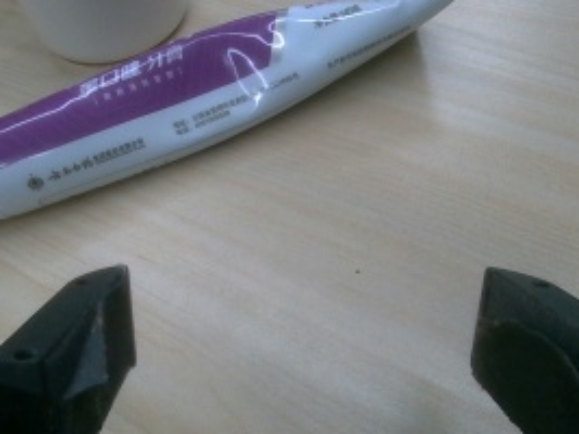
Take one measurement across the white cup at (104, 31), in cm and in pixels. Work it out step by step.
True size ≈ 5.5 cm
Opposite edges: (37, 31), (172, 31)
Size in pixels = 172 - 37 = 135 px
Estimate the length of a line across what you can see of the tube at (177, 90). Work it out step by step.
True size ≈ 3.4 cm
Opposite edges: (161, 49), (200, 147)
Size in pixels = √((200 - 161)² + (147 - 49)²) = 105 px
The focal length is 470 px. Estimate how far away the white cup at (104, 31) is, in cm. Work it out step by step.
Distance from the camera = focal length × true size / size in pixels = 470 × 5.5 / 135 = 19.1 cm
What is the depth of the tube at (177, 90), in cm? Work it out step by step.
Distance from the camera = focal length × true size / size in pixels = 470 × 3.4 / 105 = 15.2 cm
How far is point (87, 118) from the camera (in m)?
0.149
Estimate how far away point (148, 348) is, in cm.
13.6
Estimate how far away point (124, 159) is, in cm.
15.5
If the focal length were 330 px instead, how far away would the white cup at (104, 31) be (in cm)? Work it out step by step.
Distance from the camera = focal length × true size / size in pixels = 330 × 5.5 / 135 = 13.4 cm
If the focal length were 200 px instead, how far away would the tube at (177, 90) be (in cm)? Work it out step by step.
Distance from the camera = focal length × true size / size in pixels = 200 × 3.4 / 105 = 6.5 cm
